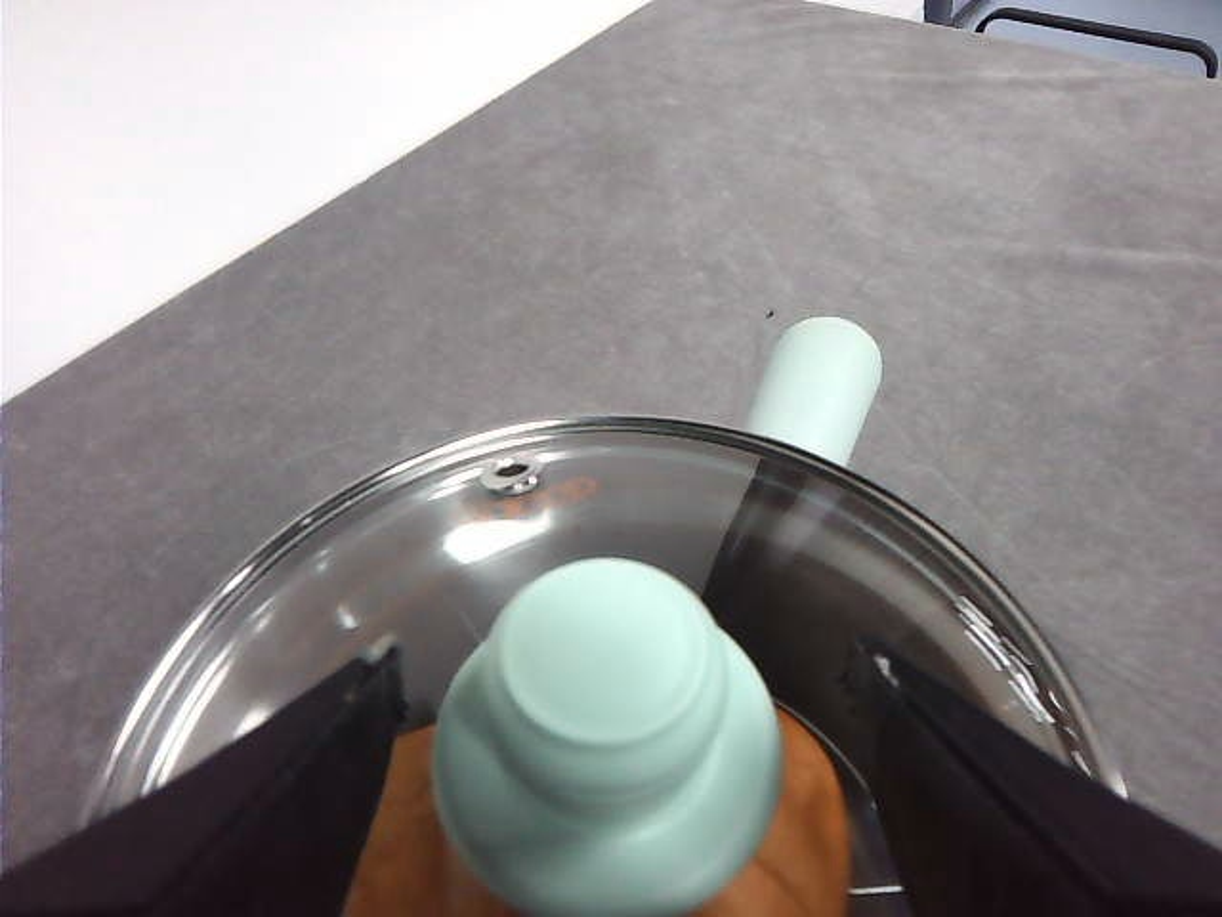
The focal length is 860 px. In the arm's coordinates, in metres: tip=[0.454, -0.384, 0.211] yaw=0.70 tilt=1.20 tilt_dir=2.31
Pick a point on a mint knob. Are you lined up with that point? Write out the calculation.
Mint knob: pixel (610, 736)
Going straight down, the gripper lands at: (632, 667)
Offset right in the image: about -0.001 m
Offset up in the image: about -0.016 m
Image right, in the arm's axes = (cos(yaw), sin(yaw)) = (cos(0.70), sin(0.70)) = (0.765, 0.644)
Image up, in the arm's axes = (-sin(yaw), cos(yaw)) = (-0.644, 0.765)
Move = offset right * image right + offset up * image up = -0.001 * (0.765, 0.644) + (-0.016) * (-0.644, 0.765) = (0.010, -0.013) m
New position = tip + move = (0.454, -0.384) + (0.010, -0.013) = (0.464, -0.397) m
Length of the move = sqrt(0.010^2 + (-0.013)^2) = 0.016 m
Lined up (within 0.02 m)? 0.016 < 0.02, so yes
